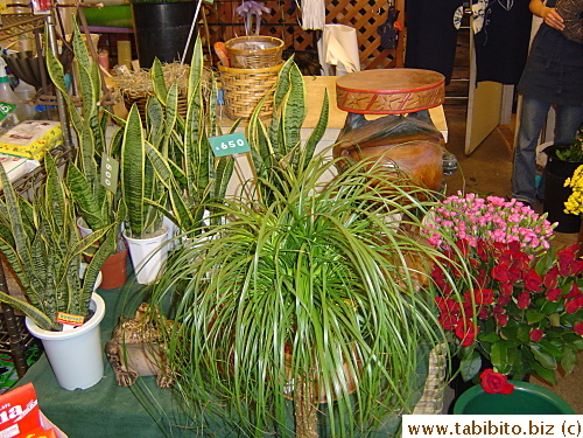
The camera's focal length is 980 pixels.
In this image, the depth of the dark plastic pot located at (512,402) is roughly 2.3 meters.
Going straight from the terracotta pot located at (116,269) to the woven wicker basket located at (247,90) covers 0.7 meters.
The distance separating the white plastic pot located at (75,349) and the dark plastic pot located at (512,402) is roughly 1.0 meters.
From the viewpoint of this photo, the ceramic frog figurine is 2.2 meters away.
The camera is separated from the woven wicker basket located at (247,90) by 2.9 meters.
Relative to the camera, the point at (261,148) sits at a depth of 2.4 meters.
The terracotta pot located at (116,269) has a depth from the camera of 2.5 meters.
